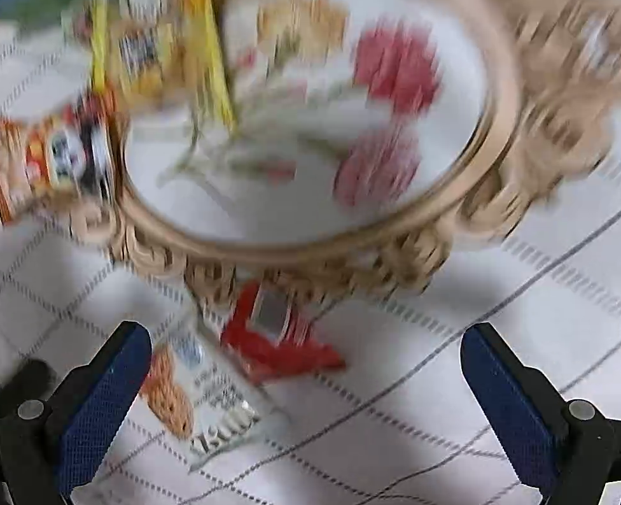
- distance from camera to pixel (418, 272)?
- 19.0 centimeters
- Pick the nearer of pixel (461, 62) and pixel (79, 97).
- pixel (461, 62)
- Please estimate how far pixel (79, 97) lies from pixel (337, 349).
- 23.6 centimeters
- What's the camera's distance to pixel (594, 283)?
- 15.3 centimeters
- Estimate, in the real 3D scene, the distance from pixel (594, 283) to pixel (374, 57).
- 15.4 centimeters
